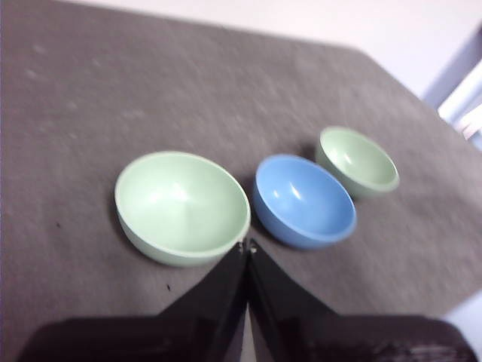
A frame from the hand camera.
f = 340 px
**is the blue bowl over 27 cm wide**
No.

